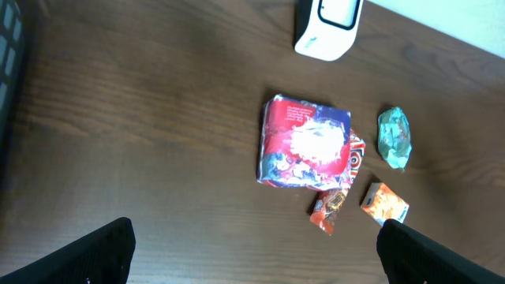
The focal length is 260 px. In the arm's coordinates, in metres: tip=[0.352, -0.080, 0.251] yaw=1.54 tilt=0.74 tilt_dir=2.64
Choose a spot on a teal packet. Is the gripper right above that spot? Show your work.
Teal packet: pixel (395, 147)
Going straight down, the gripper lands at: (175, 202)
Gap right in the image ≈ 0.354 m
Gap up in the image ≈ 0.094 m
Image right, in the arm's axes = (cos(yaw), sin(yaw)) = (cos(1.54), sin(1.54)) = (0.031, 1.000)
Image up, in the arm's axes = (-sin(yaw), cos(yaw)) = (-1.000, 0.031)
Move = gap right × image right + gap up × image up = 0.354 × (0.031, 1.000) + 0.094 × (-1.000, 0.031) = (-0.083, 0.357) m
Target = tip + move = (0.352, -0.080) + (-0.083, 0.357) = (0.269, 0.277) m
Length of the move = √((-0.083)² + 0.357²) = 0.367 m
Lined up (within 0.02 m)? 0.367 ≥ 0.02, so no
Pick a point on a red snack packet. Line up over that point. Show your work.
Red snack packet: pixel (332, 197)
Going straight down, the gripper lands at: (175, 202)
Gap right in the image ≈ 0.226 m
Gap up in the image ≈ 0.008 m
Image right, in the arm's axes = (cos(yaw), sin(yaw)) = (cos(1.54), sin(1.54)) = (0.031, 1.000)
Image up, in the arm's axes = (-sin(yaw), cos(yaw)) = (-1.000, 0.031)
Move = gap right × image right + gap up × image up = 0.226 × (0.031, 1.000) + 0.008 × (-1.000, 0.031) = (-0.001, 0.226) m
Target = tip + move = (0.352, -0.080) + (-0.001, 0.226) = (0.351, 0.146) m
Length of the move = √((-0.001)² + 0.226²) = 0.226 m
Lined up before the move (within 0.02 m)? 0.226 ≥ 0.02, so no
